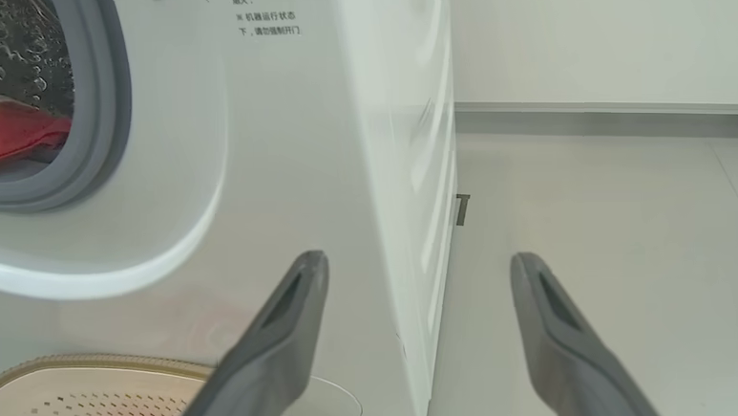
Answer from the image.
(1) What's the z-distance of the spot at pixel <363, 77> from the camera (centimeters)? Round it.
Solution: The camera is 25 cm from the spot at pixel <363, 77>.
(2) distance from camera to the spot at pixel <239, 83> (centimeters)? Round it.
Solution: Somewhere near 25 cm.
(3) Estimate the camera's range to the spot at pixel <660, 374>. Report lengths in centimeters. Round it.
Solution: It's about 50 cm away.
(4) quick q: the spot at pixel <126, 58> under 12 cm from the cam?
Solution: no
